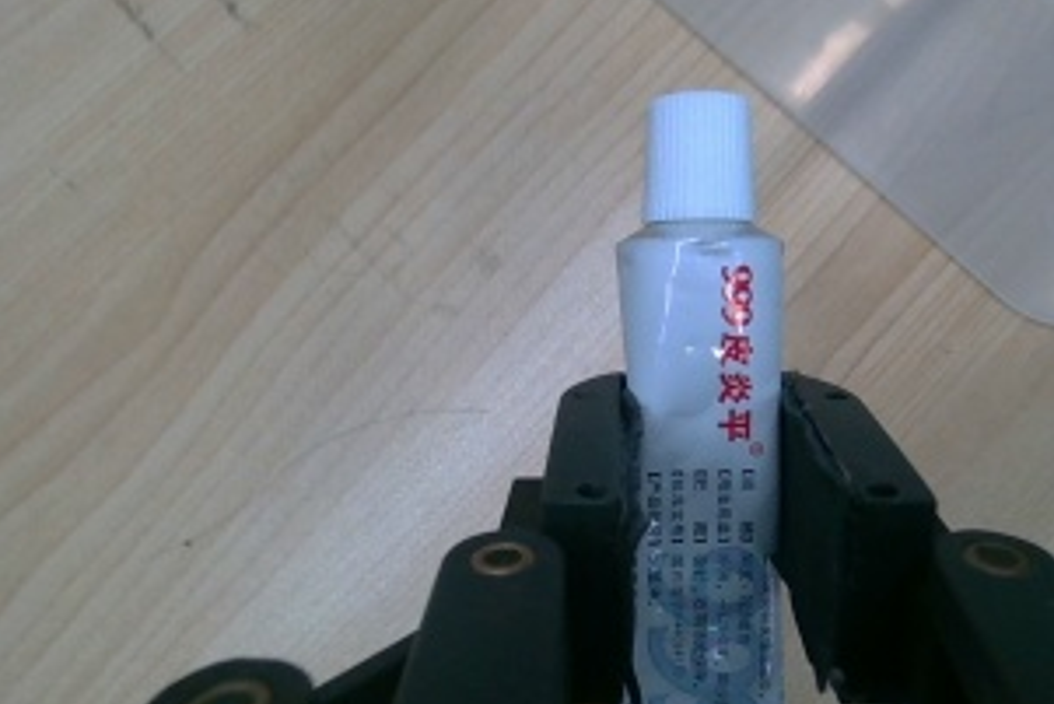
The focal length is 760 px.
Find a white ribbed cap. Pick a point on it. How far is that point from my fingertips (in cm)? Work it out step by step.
Where the fingertips would meet: at (692, 439), depth ≈ 11.2 cm
White ribbed cap: at (698, 183), depth ≈ 9.3 cm
Ahead = object depth − fingertip depth = 9.3 − 11.2 = -1.9 cm
Right of the fingertips ≈ -0.1 cm
Down from the fingertips ≈ -3.3 cm
Straight-line distance = √(ahead² + right² + down²) = √((-1.9)² + (-0.1)² + (-3.3)²) = 3.8 cm
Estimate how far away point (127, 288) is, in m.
0.191
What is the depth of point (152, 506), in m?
0.185
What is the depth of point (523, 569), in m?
0.071
